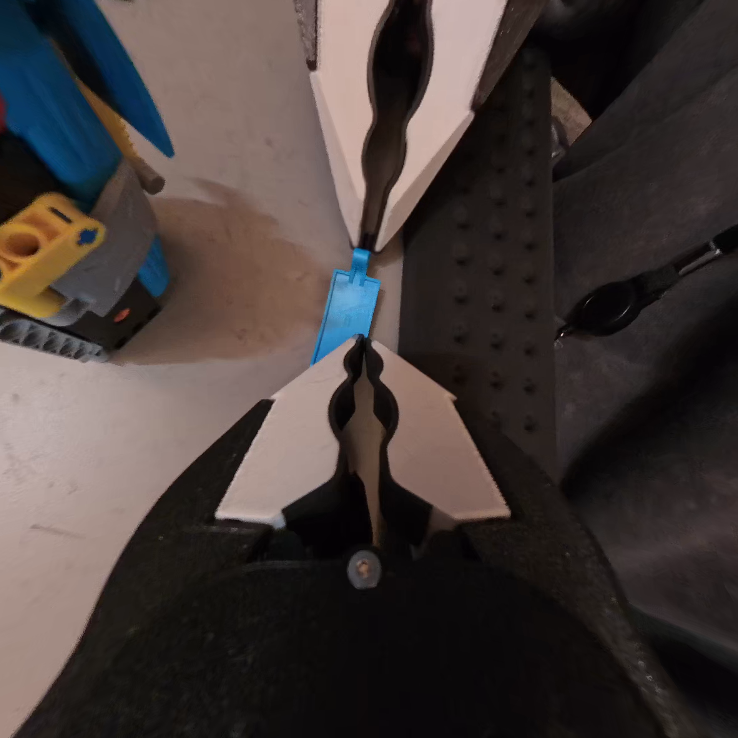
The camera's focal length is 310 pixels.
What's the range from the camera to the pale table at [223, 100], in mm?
150 millimeters

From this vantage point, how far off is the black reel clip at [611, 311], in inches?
6.9 inches

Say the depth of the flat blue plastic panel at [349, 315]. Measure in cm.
15.7 centimeters

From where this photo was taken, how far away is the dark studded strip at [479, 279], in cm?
17.0 centimeters

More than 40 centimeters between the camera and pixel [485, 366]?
no

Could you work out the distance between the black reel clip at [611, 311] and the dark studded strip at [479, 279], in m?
0.079 meters

